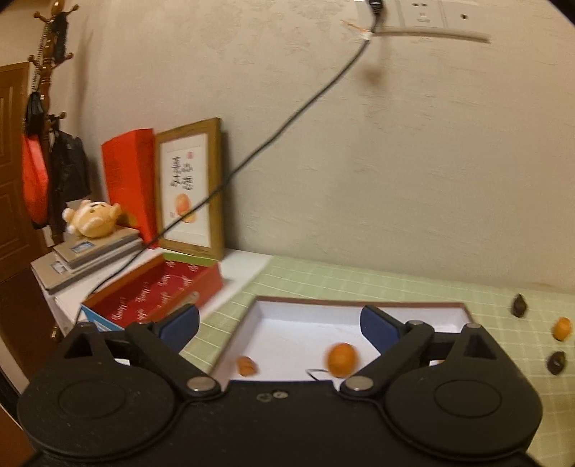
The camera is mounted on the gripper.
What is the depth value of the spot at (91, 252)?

about 61 centimeters

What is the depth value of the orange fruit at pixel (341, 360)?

about 30 centimeters

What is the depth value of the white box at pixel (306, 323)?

about 41 centimeters

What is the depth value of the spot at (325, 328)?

about 39 centimeters

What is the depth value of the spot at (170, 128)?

about 69 centimeters

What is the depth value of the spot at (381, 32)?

about 37 centimeters

